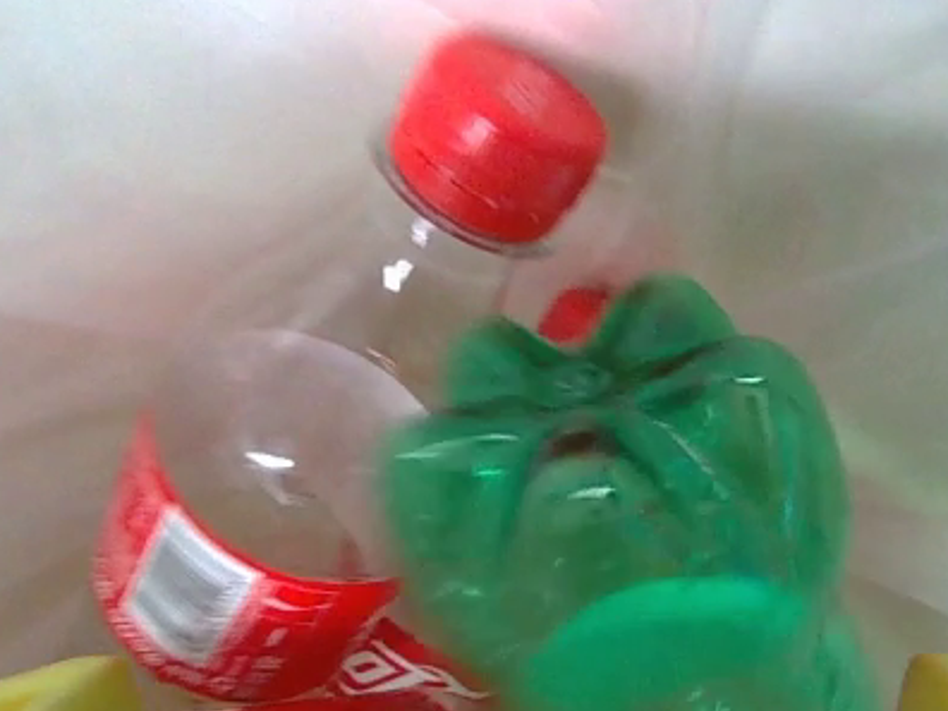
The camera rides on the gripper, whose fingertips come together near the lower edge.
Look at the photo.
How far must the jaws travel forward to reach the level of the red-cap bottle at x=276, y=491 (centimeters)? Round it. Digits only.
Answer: 7
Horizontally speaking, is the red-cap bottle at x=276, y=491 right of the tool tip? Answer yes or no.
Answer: No.
